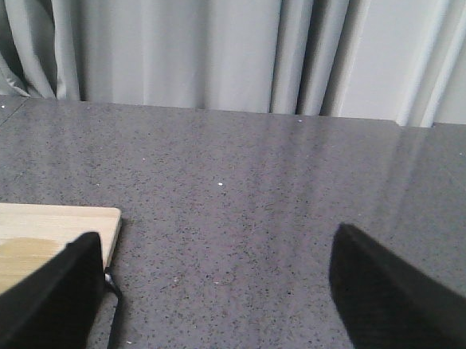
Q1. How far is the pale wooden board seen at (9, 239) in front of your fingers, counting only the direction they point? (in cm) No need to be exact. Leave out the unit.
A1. 22

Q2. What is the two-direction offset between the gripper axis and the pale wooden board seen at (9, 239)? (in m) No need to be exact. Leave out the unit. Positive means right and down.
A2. (-0.19, 0.14)

